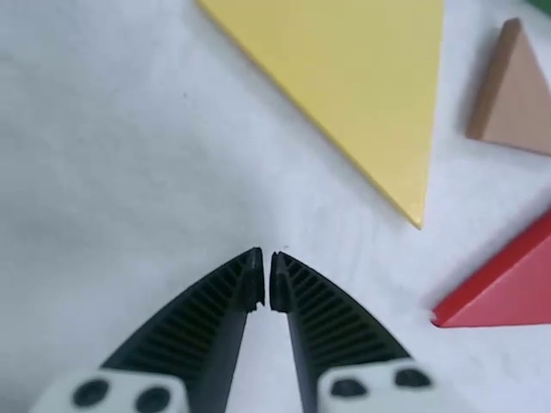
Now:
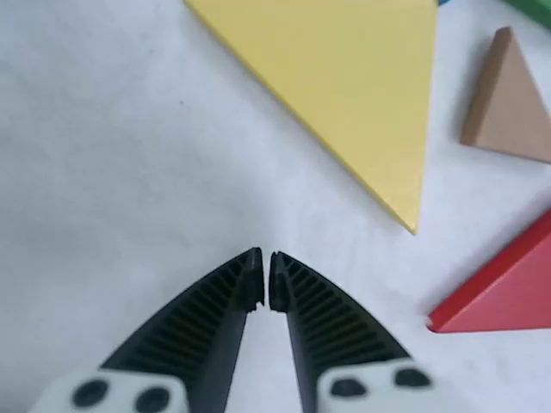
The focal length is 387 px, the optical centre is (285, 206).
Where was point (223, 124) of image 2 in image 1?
[226, 117]
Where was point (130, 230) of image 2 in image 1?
[133, 223]
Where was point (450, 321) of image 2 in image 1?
[454, 316]
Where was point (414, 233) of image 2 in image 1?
[419, 228]
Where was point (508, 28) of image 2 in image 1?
[517, 20]
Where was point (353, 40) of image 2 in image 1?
[359, 31]
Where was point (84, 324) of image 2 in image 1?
[88, 317]
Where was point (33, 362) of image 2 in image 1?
[37, 355]
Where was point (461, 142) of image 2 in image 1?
[467, 136]
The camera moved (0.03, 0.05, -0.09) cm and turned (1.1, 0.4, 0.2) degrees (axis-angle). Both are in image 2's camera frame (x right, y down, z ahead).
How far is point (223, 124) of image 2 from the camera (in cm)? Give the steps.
Match in image 1: (226, 117)
Lens distortion: small
Without the rotation = (226, 117) rotated by (-1.1, -0.4, -0.2) degrees = (223, 125)
Disparity in y = 125 - 124 = 1 px, too small to triangulate
Depth by eye ≈ 11.7 cm
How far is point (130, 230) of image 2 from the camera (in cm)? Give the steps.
Match in image 1: (133, 223)
Lens distortion: small
Without the rotation = (133, 223) rotated by (-1.1, -0.4, -0.2) degrees = (130, 231)
Disparity in y = 231 - 230 = 1 px, too small to triangulate
Depth by eye ≈ 12.4 cm
